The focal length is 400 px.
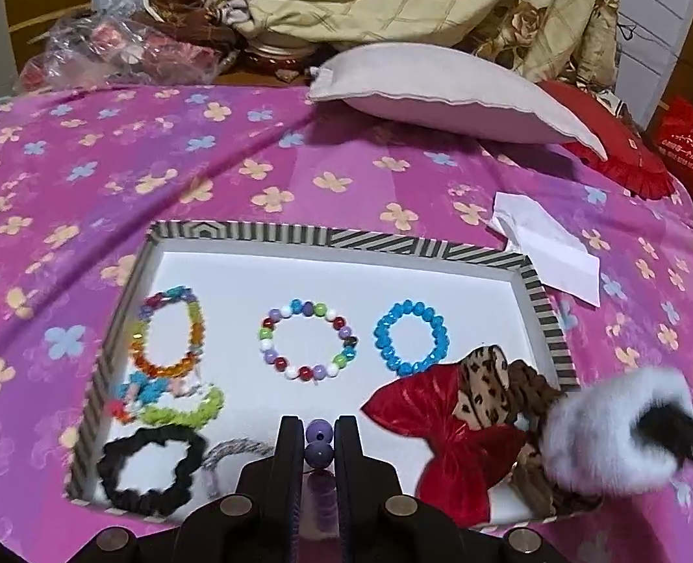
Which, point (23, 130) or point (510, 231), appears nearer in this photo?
point (510, 231)

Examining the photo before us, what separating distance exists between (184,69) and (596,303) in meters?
0.758

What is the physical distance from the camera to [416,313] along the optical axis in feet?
1.049

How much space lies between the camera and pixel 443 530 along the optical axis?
0.212ft

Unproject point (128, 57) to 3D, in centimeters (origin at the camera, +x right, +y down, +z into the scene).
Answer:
(-44.3, -49.0, 65.5)

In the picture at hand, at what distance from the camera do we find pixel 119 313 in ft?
0.798

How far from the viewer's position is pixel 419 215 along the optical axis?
41.7 cm

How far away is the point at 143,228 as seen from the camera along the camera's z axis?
0.343m

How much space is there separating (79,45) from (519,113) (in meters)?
0.782

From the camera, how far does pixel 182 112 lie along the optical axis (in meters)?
0.519

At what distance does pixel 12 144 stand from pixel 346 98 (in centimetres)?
49.6

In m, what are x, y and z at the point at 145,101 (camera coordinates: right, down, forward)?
(-0.319, -0.305, 0.549)

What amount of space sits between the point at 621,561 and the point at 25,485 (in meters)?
0.440

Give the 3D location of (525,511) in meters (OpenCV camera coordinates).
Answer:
(0.126, 0.152, 0.219)

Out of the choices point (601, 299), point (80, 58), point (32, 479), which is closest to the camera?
point (32, 479)

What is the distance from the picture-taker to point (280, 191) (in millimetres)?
409

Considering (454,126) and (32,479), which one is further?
(454,126)

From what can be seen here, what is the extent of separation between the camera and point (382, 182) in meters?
0.448

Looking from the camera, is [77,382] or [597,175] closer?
[77,382]

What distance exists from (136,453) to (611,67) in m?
1.260

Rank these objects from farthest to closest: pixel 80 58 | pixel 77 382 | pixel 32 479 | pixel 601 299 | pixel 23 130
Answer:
1. pixel 80 58
2. pixel 23 130
3. pixel 601 299
4. pixel 77 382
5. pixel 32 479

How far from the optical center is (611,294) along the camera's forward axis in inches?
15.47

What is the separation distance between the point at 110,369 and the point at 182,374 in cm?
5.1
